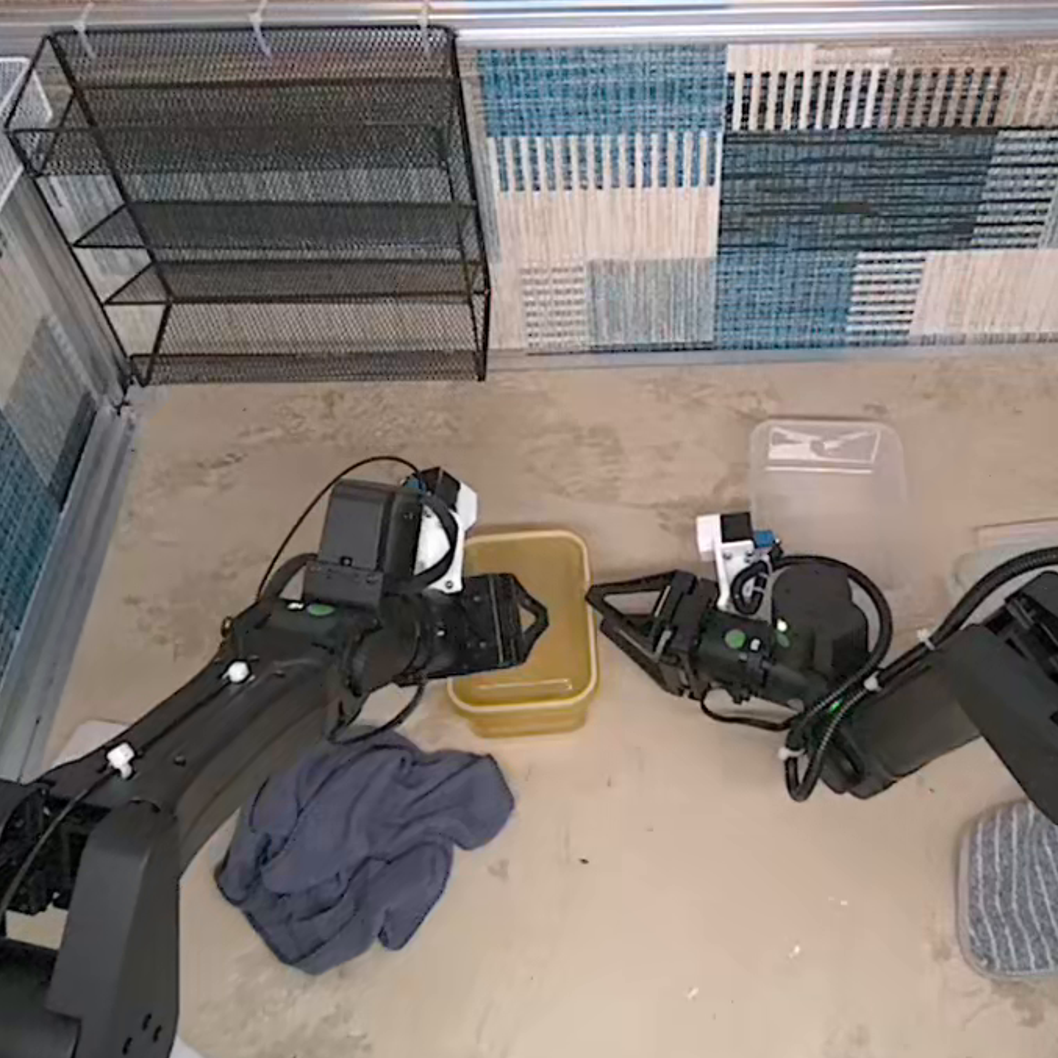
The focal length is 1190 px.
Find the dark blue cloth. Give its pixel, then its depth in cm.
(344, 836), 86.5 cm
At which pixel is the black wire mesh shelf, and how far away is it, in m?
(243, 202), 1.114 m
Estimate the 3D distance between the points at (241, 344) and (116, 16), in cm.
38.1
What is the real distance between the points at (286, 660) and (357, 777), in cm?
29.0
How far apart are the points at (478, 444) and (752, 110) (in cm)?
40.8
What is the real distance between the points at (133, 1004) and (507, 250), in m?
0.830
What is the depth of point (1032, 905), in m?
0.869
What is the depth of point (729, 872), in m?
0.890
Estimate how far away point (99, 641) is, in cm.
103.3
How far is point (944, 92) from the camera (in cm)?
105.0
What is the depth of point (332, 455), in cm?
116.2
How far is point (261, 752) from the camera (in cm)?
58.1
